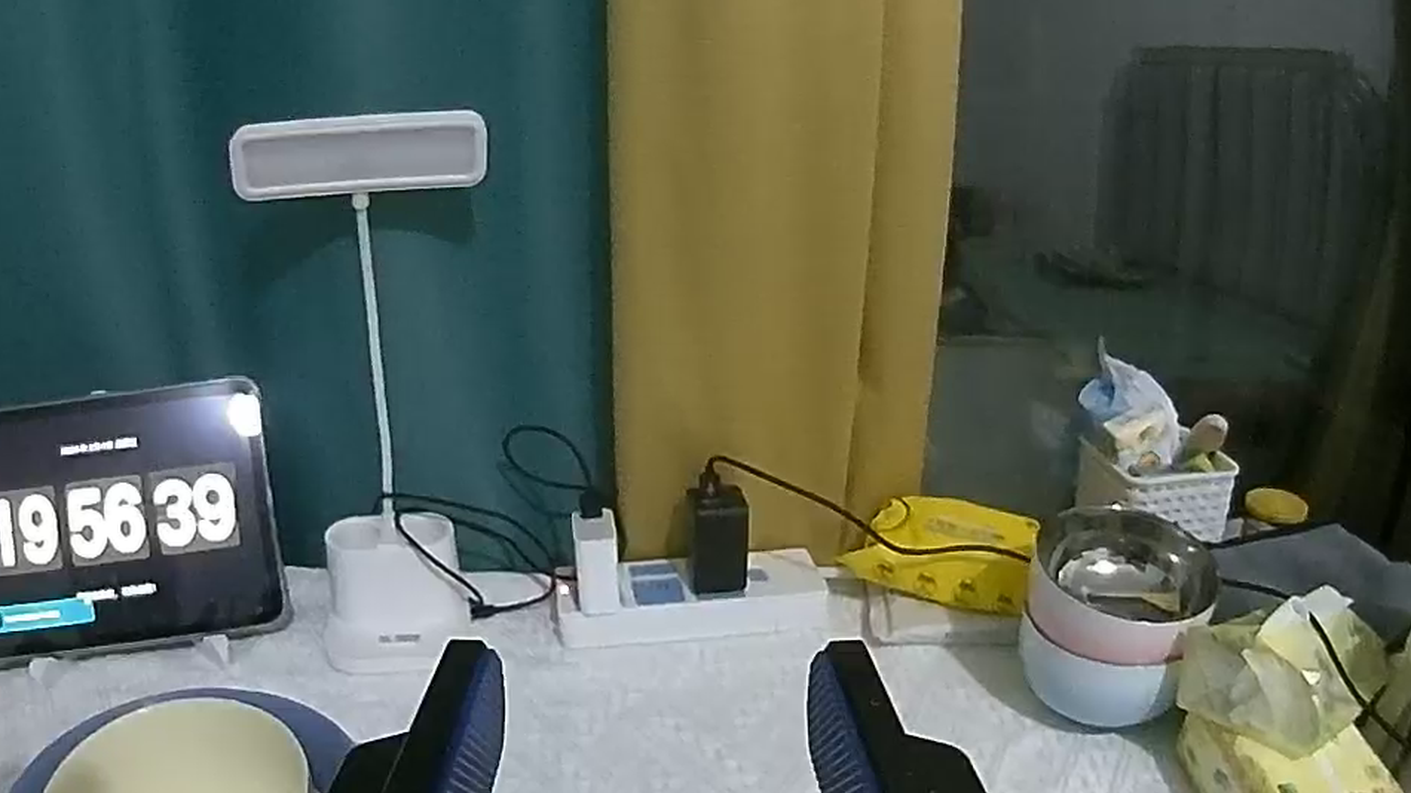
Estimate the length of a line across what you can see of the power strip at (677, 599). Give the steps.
Actual size ≈ 18.8 cm
Edge pixels: (555, 608), (826, 589)
Apparent size = sqrt((826 - 555)^2 + (608 - 589)^2) = 272 px
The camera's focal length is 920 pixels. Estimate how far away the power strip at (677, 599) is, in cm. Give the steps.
Distance = focal length * actual size / apparent size = 920 * 18.8 / 272 = 63.6 cm
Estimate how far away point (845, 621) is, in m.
0.627
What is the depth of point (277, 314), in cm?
60.6
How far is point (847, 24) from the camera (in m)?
0.508
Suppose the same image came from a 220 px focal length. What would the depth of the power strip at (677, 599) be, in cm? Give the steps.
Distance = focal length * actual size / apparent size = 220 * 18.8 / 272 = 15.2 cm
